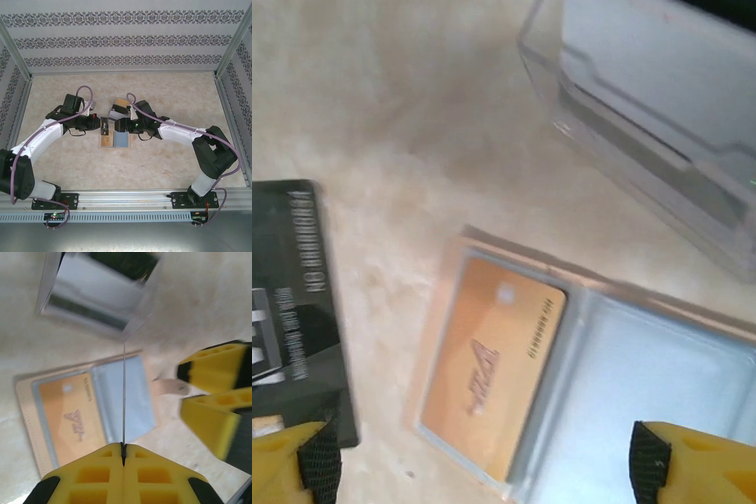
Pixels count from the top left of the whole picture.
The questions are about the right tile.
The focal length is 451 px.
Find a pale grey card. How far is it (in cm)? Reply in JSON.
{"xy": [688, 81], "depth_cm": 12.4}
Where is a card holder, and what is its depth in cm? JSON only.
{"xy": [665, 122], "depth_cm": 13.7}
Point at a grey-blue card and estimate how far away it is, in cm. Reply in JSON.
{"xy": [665, 390], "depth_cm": 15.1}
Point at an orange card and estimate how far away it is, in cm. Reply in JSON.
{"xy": [490, 362], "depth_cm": 19.8}
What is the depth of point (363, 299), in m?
0.272
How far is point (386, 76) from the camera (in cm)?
27.8
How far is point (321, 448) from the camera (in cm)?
8.5
